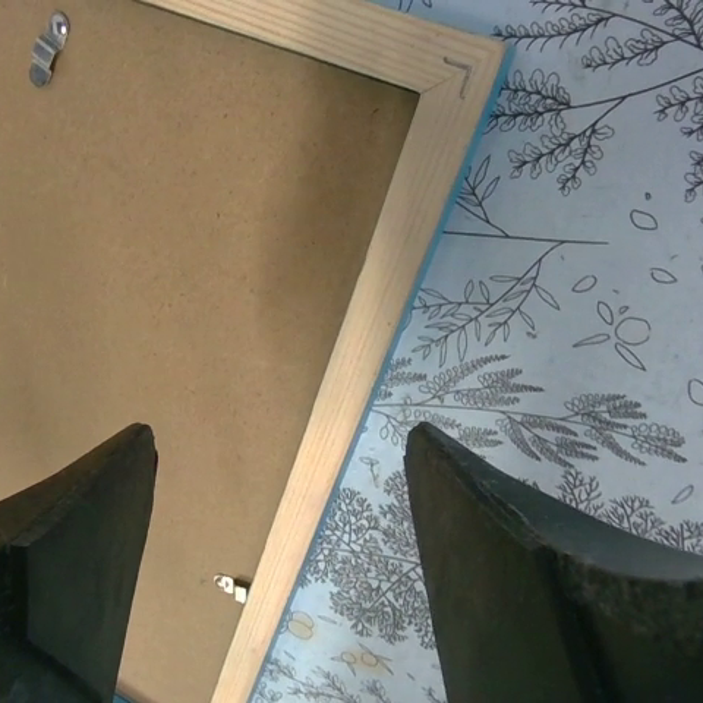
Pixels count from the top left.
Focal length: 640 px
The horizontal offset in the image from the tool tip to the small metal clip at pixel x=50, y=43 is 2.7 in left.
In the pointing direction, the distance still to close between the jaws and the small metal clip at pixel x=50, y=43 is 4.5 in.
